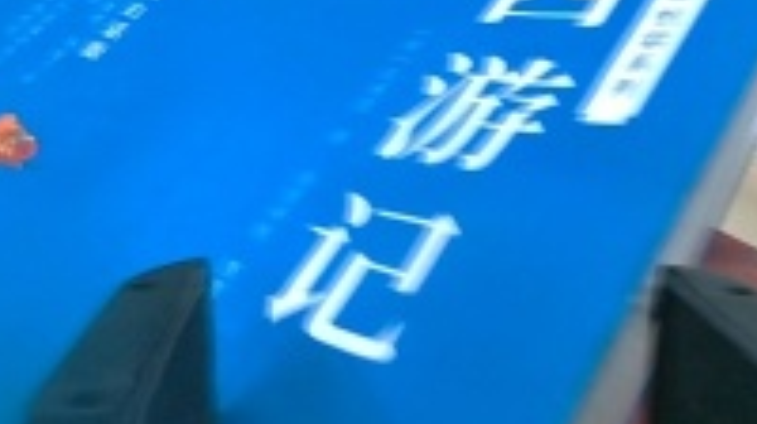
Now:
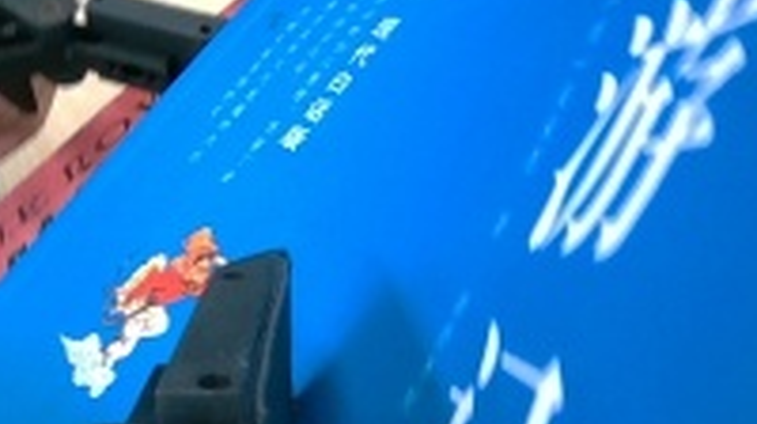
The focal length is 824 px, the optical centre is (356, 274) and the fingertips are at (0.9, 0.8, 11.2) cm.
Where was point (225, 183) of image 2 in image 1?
[26, 82]
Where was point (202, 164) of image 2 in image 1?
[0, 69]
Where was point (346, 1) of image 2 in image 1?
out of view
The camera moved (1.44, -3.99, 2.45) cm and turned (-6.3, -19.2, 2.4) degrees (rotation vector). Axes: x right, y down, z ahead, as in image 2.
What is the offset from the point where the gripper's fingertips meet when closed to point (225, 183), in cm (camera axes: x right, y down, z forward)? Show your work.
Match in image 1: (26, 82)
Lens distortion: small
With the camera's turn undone = (26, 82) rotated by (6.3, 19.2, -2.4) degrees = (304, 9)
Parallax in y = 9 - 183 = -174 px
Pixels from centre = 9 - 274 = -265 px
Depth = (focal length · move down - pixels from centre · move ahead) / parallax = (824 · (-3.99) - (-265) · 2.45) / (-174) = (-3287.76 - (-649.25)) / (-174) = -2638.51 / (-174) = 15.2 cm
Right of the camera = (x - centre x) · depth / focal length = (225 - 356) · 15.2 / 824 = -2.4 cm
Down from the camera = (y - centre y) · depth / focal length = (183 - 274) · 15.2 / 824 = -1.7 cm
From the fingertips = (right, down, depth) - fingertips = (-2.4, -1.7, 15.2) - (0.9, 0.8, 11.2) = (-3.3, -2.5, 4.0) cm
Between the fingers? no
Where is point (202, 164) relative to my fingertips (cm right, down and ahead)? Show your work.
Match in image 1: (0, 69)
Lens distortion: small
With the camera's turn undone = (0, 69) rotated by (6.3, 19.2, -2.4) degrees = (281, -1)
Parallax in y = -1 - 164 = -165 px
Pixels from centre = -1 - 274 = -275 px
Depth = (focal length · move down - pixels from centre · move ahead) / parallax = (824 · (-3.99) - (-275) · 2.45) / (-165) = (-3287.76 - (-673.75)) / (-165) = -2614.01 / (-165) = 15.8 cm
Right of the camera = (x - centre x) · depth / focal length = (202 - 356) · 15.8 / 824 = -3.0 cm
Down from the camera = (y - centre y) · depth / focal length = (164 - 274) · 15.8 / 824 = -2.1 cm
From the fingertips = (right, down, depth) - fingertips = (-3.0, -2.1, 15.8) - (0.9, 0.8, 11.2) = (-3.9, -2.9, 4.6) cm
Between the fingers? no
